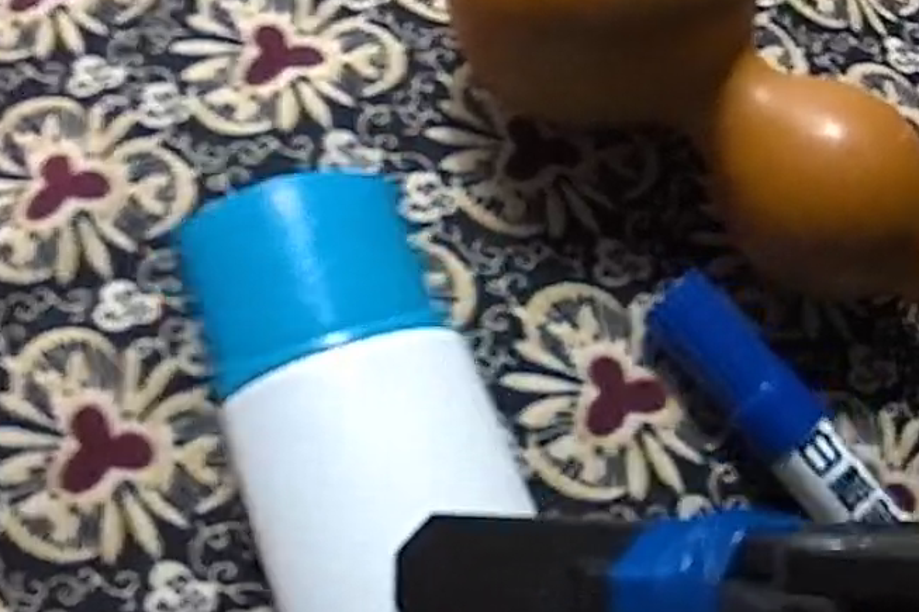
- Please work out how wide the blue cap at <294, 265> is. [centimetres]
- 3.6 cm
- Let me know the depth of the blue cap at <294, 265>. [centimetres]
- 15.6 cm
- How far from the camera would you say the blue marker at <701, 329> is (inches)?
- 6.9 in
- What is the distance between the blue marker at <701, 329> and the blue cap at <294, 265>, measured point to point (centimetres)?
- 7.0 cm
